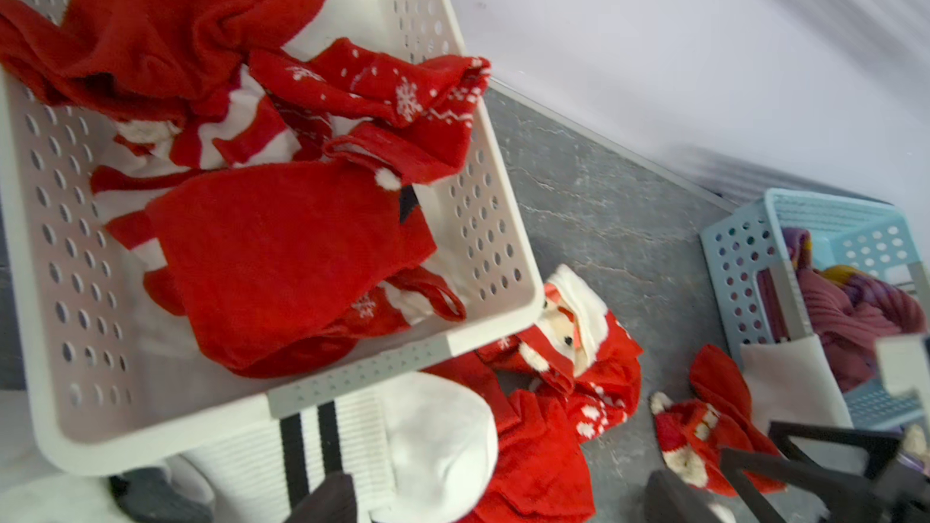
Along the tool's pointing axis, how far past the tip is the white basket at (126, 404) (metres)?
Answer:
0.073m more.
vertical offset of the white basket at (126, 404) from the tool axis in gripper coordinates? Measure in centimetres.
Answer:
It's 4.4cm down.
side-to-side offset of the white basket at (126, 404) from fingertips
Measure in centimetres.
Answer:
16.5cm to the left, roughly.
